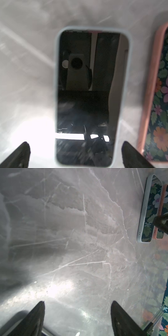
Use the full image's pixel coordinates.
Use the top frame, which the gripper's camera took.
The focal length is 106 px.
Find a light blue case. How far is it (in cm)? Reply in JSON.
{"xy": [86, 96], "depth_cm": 12.4}
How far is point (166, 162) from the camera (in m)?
0.13
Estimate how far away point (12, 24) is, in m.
0.11
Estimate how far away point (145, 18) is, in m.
0.11
